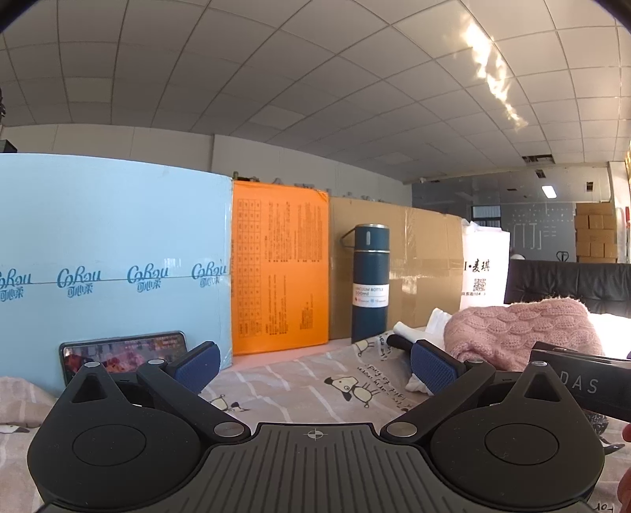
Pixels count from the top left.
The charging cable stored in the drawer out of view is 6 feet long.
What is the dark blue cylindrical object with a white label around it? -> An insulated bottle or flask
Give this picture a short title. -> Gripper over a cluttered cartoon-print cloth
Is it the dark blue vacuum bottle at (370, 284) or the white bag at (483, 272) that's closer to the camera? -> the dark blue vacuum bottle
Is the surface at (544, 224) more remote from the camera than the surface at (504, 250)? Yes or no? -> yes
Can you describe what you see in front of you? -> My dark gripper is open above a pale cloth printed with cartoon animals. Beyond it are a large light blue box, an orange panel, a dark flask, a brown cardboard box and a pink knitted item, with a phone lying against the blue box. The room has a white tiled ceiling, and more boxes are stacked in the background on the right.
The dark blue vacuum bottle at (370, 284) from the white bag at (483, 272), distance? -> 50.3 cm
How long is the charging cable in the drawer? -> The charging cable in the drawer is 6 feet long.
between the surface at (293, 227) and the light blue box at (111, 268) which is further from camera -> the surface at (293, 227)
